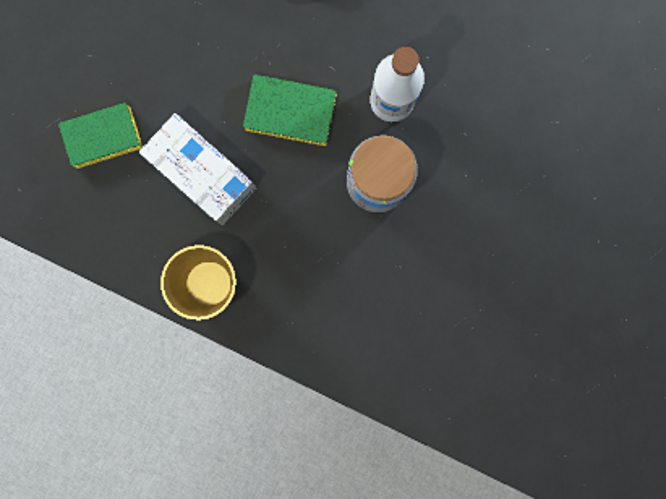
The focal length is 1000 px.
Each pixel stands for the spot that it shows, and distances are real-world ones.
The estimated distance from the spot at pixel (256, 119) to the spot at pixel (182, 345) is 0.9 metres.
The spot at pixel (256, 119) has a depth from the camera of 1.3 metres.
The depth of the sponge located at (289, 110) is 1.3 metres.
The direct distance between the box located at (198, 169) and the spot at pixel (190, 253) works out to 0.1 metres.
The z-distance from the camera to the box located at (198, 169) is 1.3 metres.
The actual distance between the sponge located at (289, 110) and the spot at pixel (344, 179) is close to 0.1 metres.
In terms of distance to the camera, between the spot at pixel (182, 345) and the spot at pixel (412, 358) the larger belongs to the spot at pixel (182, 345).
